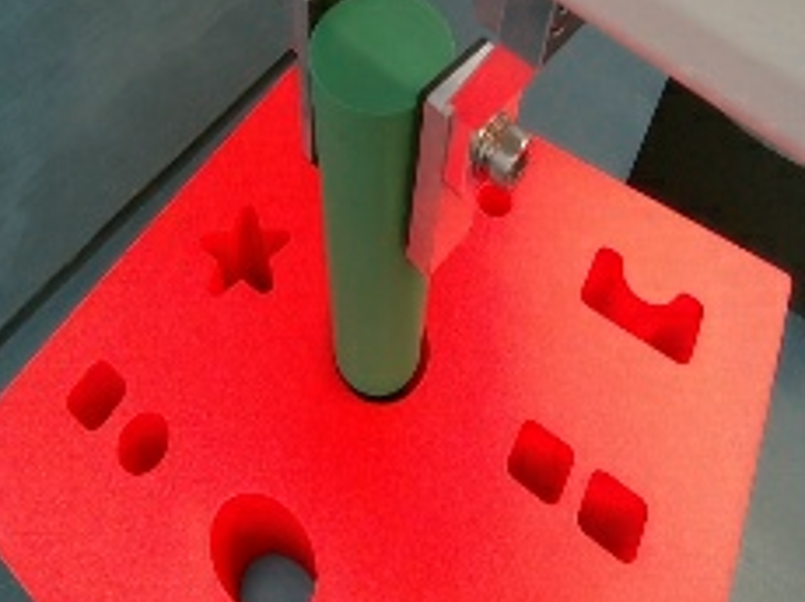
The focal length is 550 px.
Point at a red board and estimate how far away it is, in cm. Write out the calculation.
Location: (540, 537)
Opposite edges: (30, 365), (743, 515)
Span in pixels = sqrt((743 - 30)^2 + (515 - 365)^2) = 729 px
Physical span: about 24.9 cm
Distance from the camera = focal length * physical span / span in pixels = 550 * 24.9 / 729 = 18.8 cm
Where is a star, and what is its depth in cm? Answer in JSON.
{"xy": [243, 250], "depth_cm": 24.4}
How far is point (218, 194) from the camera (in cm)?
24.2
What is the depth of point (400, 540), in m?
0.17
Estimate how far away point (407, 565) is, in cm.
16.9
